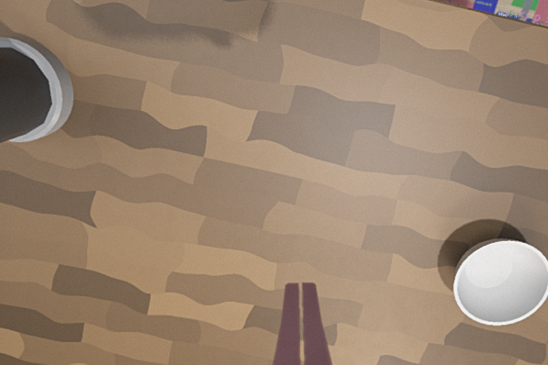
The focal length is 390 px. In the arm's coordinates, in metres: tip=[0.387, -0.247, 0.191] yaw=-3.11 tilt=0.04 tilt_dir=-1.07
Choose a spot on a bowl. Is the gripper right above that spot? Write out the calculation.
Bowl: pixel (501, 282)
Spot straight below the gripper: (301, 124)
Error right in the picture ≈ 0.195 m
Error up in the picture ≈ -0.163 m
Picture right, in the arm's axes = (cos(yaw), sin(yaw)) = (cos(-3.11), sin(-3.11)) = (-1.000, -0.032)
Picture up, in the arm's axes = (-sin(yaw), cos(yaw)) = (0.032, -1.000)
Move = error right * picture right + error up * picture up = 0.195 * (-1.000, -0.032) + (-0.163) * (0.032, -1.000) = (-0.200, 0.157) m
New position = tip + move = (0.387, -0.247) + (-0.200, 0.157) = (0.187, -0.090) m
Length of the move = sqrt((-0.200)^2 + 0.157^2) = 0.254 m
Lined up (within 0.02 m)? 0.254 >= 0.02, so no
